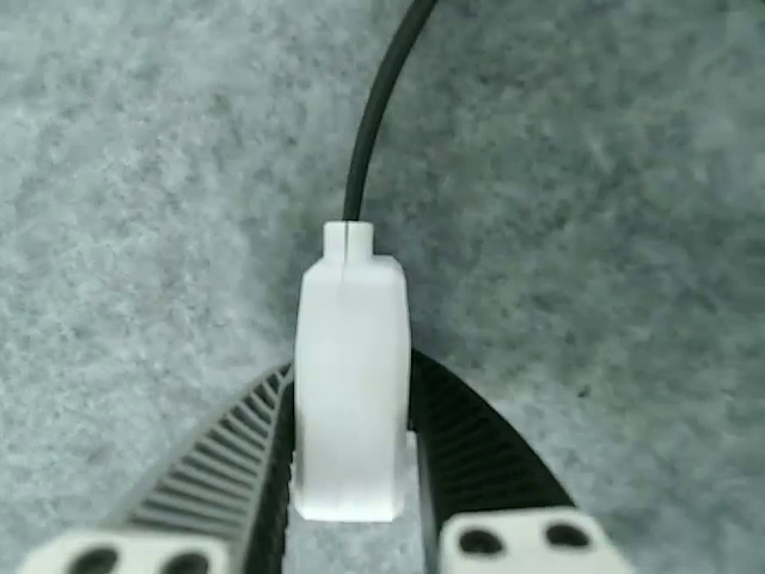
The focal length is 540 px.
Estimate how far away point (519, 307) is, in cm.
11.3
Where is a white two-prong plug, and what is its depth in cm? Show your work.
Pixel: (353, 383)
Edges: (349, 522), (355, 222)
Span in the image = √((355 - 349)² + (522 - 222)²) = 300 px
True span ≈ 5.6 cm
Distance from the camera = focal length · true span / span in the image = 540 · 5.6 / 300 = 10.1 cm
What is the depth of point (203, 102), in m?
0.11
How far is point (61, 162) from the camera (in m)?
0.12
